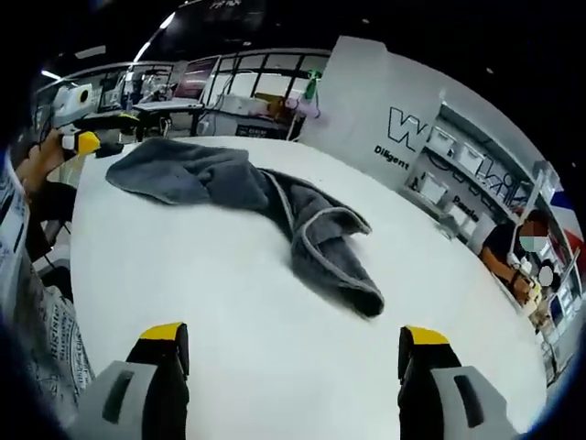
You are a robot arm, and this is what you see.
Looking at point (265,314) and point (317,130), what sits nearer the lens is point (265,314).
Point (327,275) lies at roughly 205 millimetres from the camera.
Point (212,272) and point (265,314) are 69 millimetres apart.
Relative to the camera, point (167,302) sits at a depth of 136 millimetres.
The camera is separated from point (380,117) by 2020 millimetres.
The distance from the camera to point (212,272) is 183 millimetres.
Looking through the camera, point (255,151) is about 616 millimetres away.
